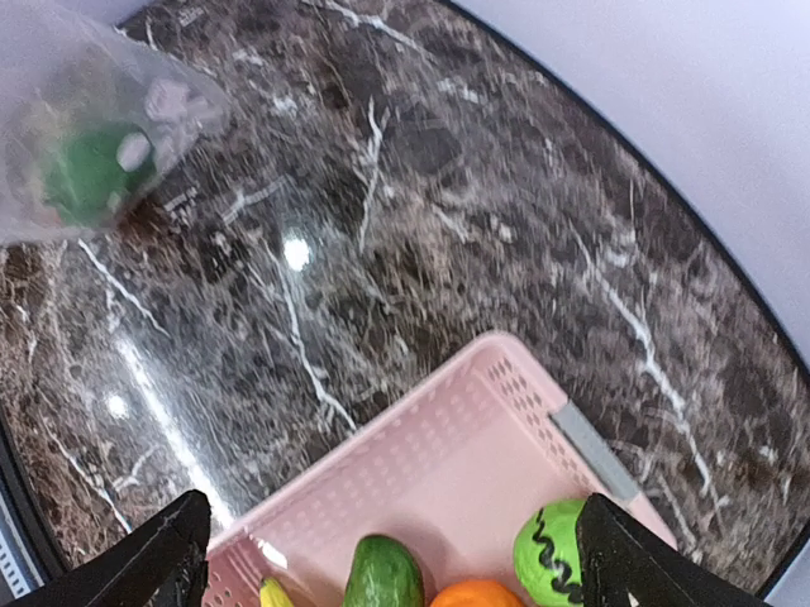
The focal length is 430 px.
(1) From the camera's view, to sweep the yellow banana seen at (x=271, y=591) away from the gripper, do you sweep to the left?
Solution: yes
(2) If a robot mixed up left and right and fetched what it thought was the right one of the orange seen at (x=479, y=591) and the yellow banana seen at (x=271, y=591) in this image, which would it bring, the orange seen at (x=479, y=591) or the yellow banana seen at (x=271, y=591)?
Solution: the yellow banana
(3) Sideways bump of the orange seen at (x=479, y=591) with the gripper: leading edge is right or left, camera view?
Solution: right
